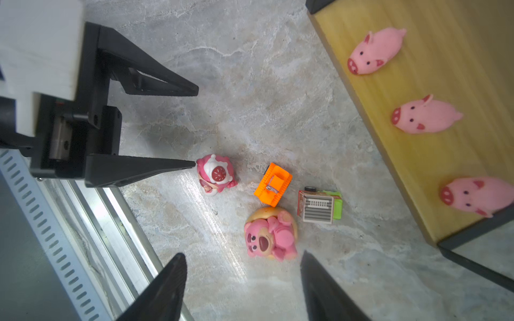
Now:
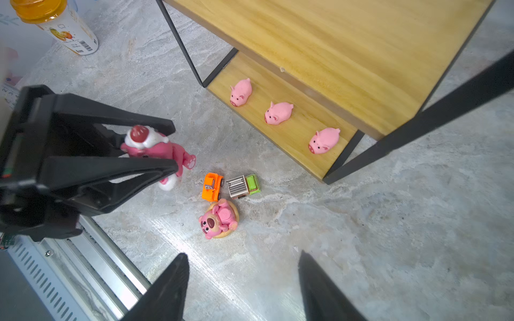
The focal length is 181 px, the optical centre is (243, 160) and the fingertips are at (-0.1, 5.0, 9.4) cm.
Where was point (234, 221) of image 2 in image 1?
[293, 251]
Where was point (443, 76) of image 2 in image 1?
out of view
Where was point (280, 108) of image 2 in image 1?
[437, 112]
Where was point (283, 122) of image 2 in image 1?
[422, 134]
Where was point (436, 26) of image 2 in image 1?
out of view
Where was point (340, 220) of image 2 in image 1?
[428, 297]
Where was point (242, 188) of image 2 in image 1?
[325, 216]
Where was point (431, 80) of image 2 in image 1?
out of view
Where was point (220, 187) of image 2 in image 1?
[285, 190]
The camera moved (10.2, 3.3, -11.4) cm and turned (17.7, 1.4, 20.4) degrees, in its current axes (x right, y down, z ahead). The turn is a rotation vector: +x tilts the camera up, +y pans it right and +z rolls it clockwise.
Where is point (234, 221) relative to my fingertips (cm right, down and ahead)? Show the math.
Same point in image 1: (293, 251)
Lens distortion: small
Without the rotation = (293, 251) rotated by (-17.7, -1.4, -20.4) degrees = (345, 304)
Parallax in x = 345 − 234 = 111 px
Pixels from centre = 345 − 243 = 102 px
Depth = (focal length × move right − pixels from centre × move ahead) ÷ parallax = (181 × 10.2 − 102 × (-11.4)) ÷ 111 = (1846.2 − (-1162.8)) ÷ 111 = 3009 ÷ 111 = 27.1 cm
Right of the camera ≈ -1.4 cm
Down from the camera ≈ 8.6 cm
Offset = (right, down, depth) − fingertips = (-1.4, 8.6, 27.1) − (-0.1, 5.0, 9.4) = (-1.3, 3.6, 17.7) cm
Would closing now pinch that exact spot? no
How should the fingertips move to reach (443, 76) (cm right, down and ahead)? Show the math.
Same point in image 1: out of view, so can't triangulate
Depth ≈ 14.3 cm
Right of the camera ≈ 15.9 cm
Down from the camera ≈ -6.2 cm
Offset = (right, down, depth) − fingertips = (15.9, -6.2, 14.3) − (-0.1, 5.0, 9.4) = (16.0, -11.2, 4.9) cm
Would closing now pinch that exact spot? no
